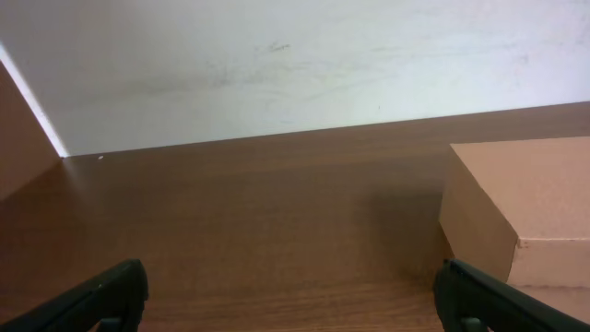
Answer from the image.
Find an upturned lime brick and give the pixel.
not in this picture
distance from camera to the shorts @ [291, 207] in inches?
no shorts in view
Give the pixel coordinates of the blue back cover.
blue back cover not visible
